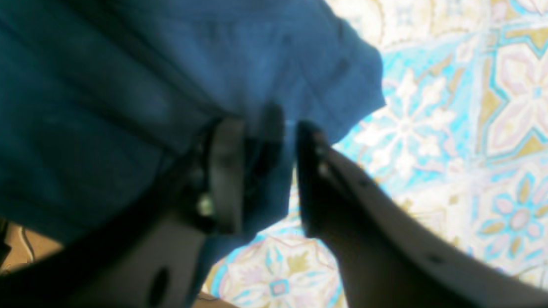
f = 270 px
Query: Please identify which of the surface at (315, 269) and the surface at (420, 37) is nearest the camera.
Result: The surface at (420, 37).
Query: How far from the camera would you say the surface at (439, 212) is in mm?
Result: That's 190 mm.
Query: In terms of distance to the camera, which is greater: the surface at (470, 15) or the surface at (305, 43)?
Result: That would be the surface at (470, 15).
Query: Which is the closer of the two, the surface at (435, 31) or the surface at (446, 215)?
Result: It looks like the surface at (435, 31) is nearer.
Query: How far do you reckon the surface at (420, 37) is from the surface at (305, 43) in mm?
Result: Roughly 74 mm.
Query: distance the surface at (470, 15) and the surface at (446, 215)
(in mm)
Result: Straight line: 126 mm.
Query: distance from the surface at (435, 31) to the surface at (315, 269) in mm?
Result: They're about 160 mm apart.
